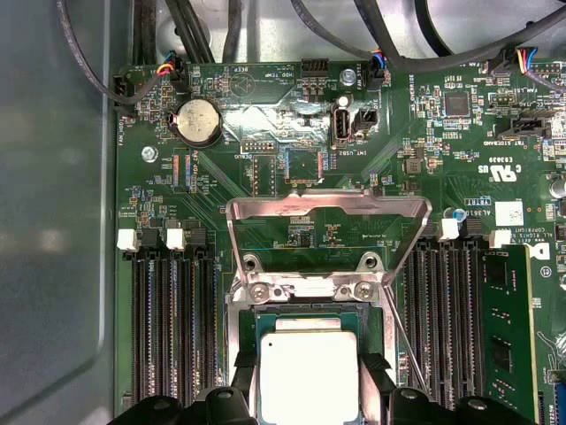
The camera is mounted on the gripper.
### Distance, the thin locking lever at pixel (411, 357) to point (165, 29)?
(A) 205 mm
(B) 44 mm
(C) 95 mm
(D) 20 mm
(A)

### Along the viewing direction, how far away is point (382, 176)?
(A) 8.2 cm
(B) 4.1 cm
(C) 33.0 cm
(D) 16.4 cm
(D)

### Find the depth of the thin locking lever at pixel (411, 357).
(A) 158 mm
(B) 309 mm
(A)

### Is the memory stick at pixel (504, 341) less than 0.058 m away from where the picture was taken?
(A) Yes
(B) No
(B)

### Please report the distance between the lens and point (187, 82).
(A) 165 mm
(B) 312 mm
(A)

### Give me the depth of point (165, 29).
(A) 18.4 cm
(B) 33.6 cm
(A)

